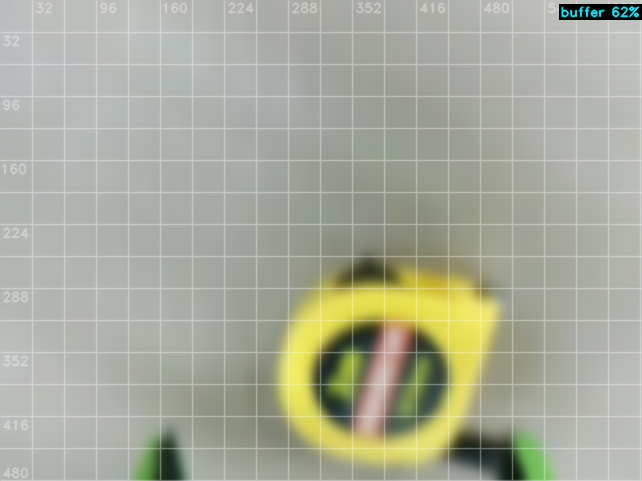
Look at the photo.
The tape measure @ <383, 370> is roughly 5.5 cm across.
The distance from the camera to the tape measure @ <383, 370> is 15.8 cm.
